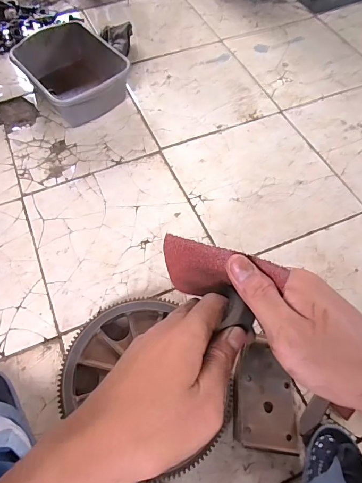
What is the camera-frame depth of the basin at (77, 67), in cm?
104.1
